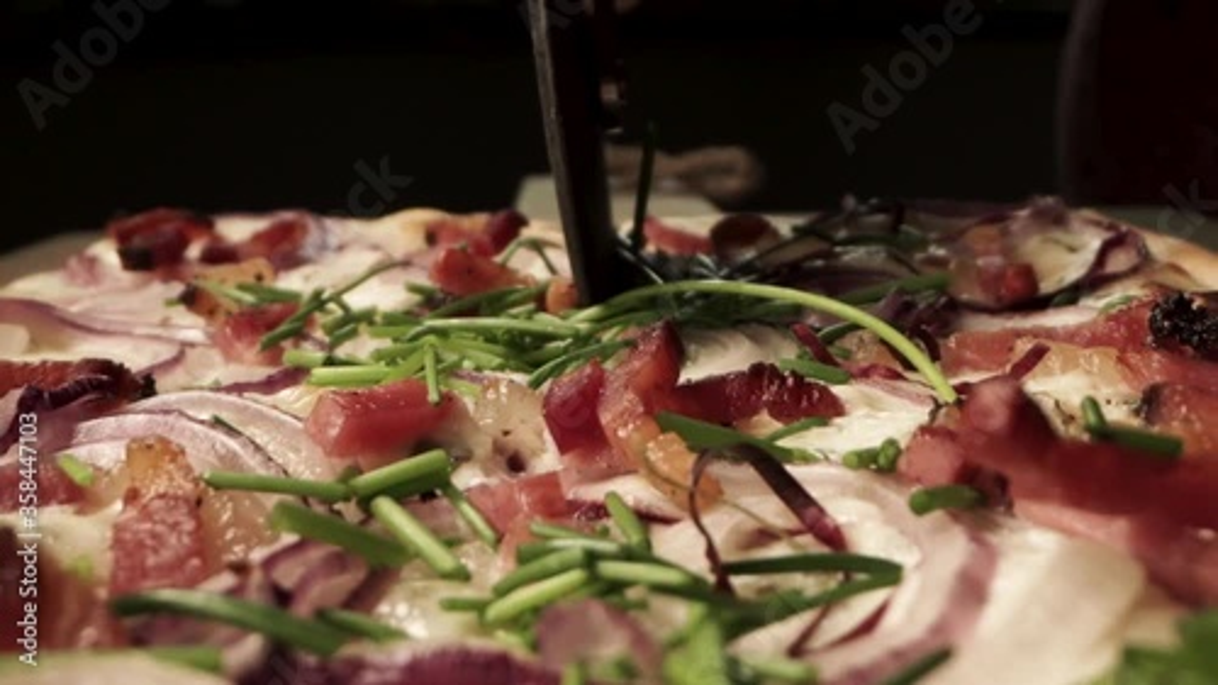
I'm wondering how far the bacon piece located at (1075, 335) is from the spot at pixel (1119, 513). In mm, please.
74
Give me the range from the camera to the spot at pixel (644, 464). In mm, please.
279
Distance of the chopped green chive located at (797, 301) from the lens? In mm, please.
312
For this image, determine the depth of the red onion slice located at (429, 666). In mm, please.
245
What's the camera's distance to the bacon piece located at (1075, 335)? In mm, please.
327
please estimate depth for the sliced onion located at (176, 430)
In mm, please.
295
